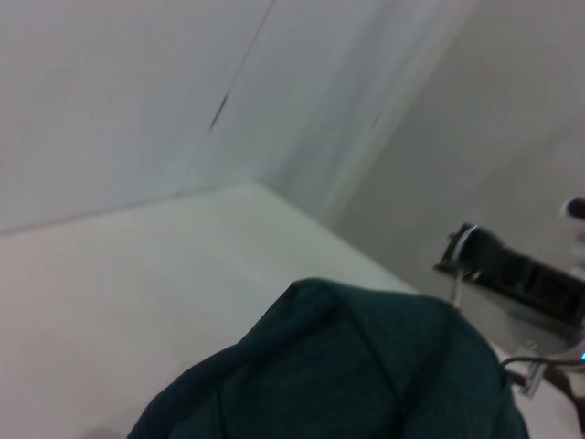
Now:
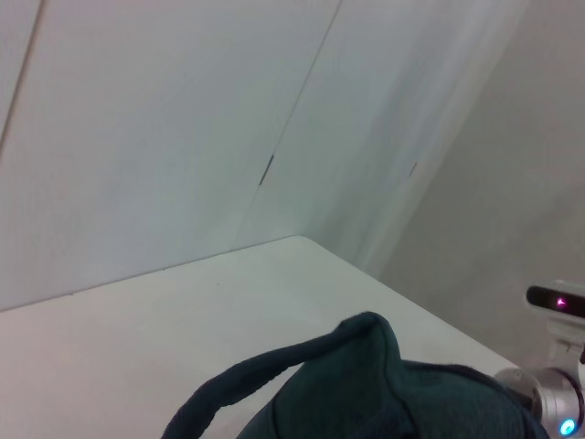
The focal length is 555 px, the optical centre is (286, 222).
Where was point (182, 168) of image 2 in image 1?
[117, 105]
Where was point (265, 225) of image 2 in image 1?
[216, 171]
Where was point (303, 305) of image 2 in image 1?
[252, 260]
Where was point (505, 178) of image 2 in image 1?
[469, 132]
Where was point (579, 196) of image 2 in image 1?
[540, 155]
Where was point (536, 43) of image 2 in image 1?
out of view
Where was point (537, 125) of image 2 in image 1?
[506, 79]
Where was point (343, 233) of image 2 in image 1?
[300, 181]
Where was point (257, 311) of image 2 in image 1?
[200, 267]
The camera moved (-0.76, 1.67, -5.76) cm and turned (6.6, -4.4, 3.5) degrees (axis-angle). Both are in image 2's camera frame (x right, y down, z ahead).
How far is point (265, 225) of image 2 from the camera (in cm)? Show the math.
Same point in image 1: (216, 171)
Lens distortion: small
Without the rotation = (216, 171) rotated by (-6.6, 4.4, -3.5) degrees = (258, 238)
Shift in y = 238 - 225 = 13 px
Pixels from centre = 238 - 222 = 16 px
Depth = (focal length * move down - pixels from centre * move ahead) / shift = (555 * 1.67 - 16 * (-5.76)) / 13 = (926.85 - (-92.16)) / 13 = 1019.01 / 13 = 78.4 cm
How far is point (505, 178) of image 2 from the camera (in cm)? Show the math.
Same point in image 1: (469, 132)
Lens distortion: small
Without the rotation = (469, 132) rotated by (-6.6, 4.4, -3.5) degrees = (511, 183)
Shift in x = 511 - 505 = 6 px, too small to triangulate
Estimated depth ~ 155.8 cm
